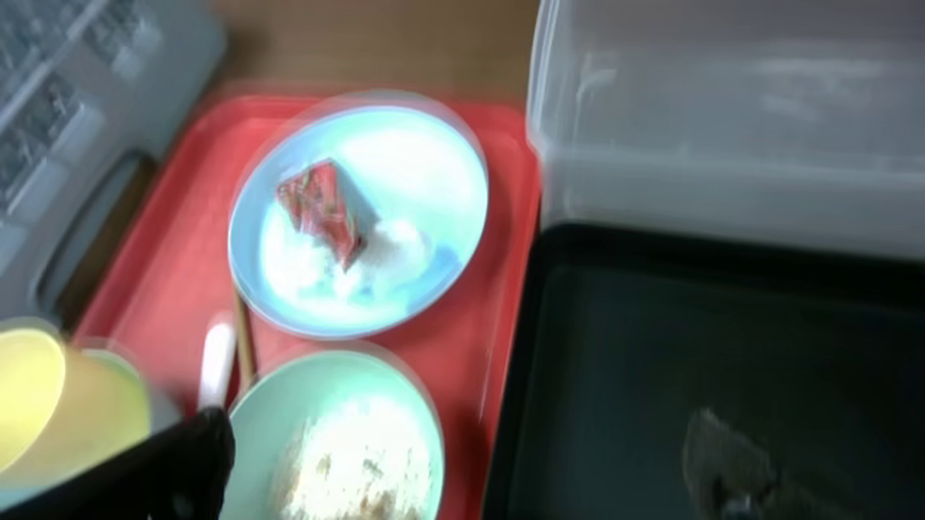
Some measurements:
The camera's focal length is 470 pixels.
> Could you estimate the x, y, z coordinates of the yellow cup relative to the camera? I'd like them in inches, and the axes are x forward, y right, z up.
(8.8, -7.2, -2.9)
